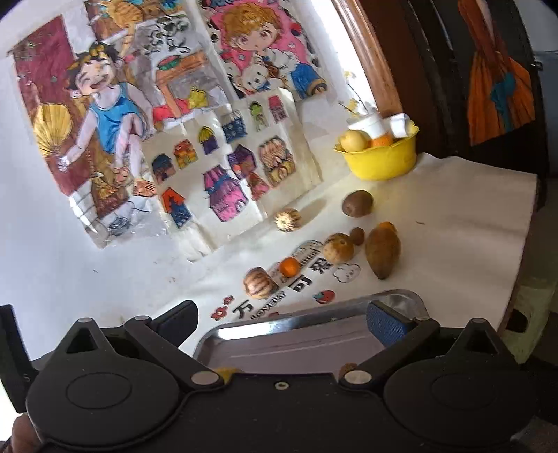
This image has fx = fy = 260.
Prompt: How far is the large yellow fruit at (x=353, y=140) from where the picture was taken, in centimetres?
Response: 50.1 centimetres

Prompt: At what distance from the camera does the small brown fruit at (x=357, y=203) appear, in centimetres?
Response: 46.9 centimetres

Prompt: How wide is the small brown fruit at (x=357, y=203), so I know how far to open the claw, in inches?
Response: 2.3 inches

